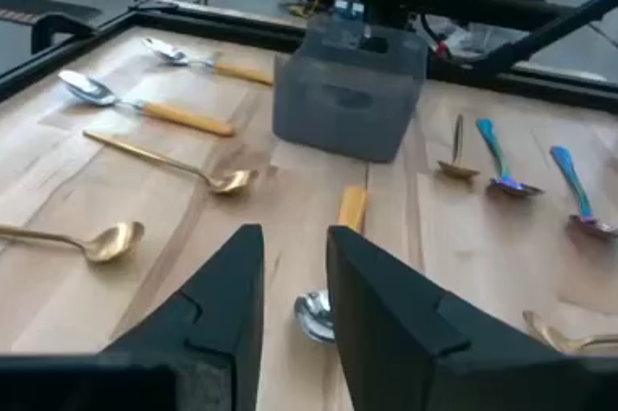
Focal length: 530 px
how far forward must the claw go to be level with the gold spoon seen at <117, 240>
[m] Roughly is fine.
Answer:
0.20m
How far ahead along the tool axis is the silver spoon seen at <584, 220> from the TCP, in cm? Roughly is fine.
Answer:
28cm
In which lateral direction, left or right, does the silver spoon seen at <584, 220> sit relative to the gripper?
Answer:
Right
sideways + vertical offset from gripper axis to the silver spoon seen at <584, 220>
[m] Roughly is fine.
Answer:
Right: 0.26m, down: 0.14m
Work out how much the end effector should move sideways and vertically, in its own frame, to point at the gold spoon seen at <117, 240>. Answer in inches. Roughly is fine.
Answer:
Left: 4in, down: 4in
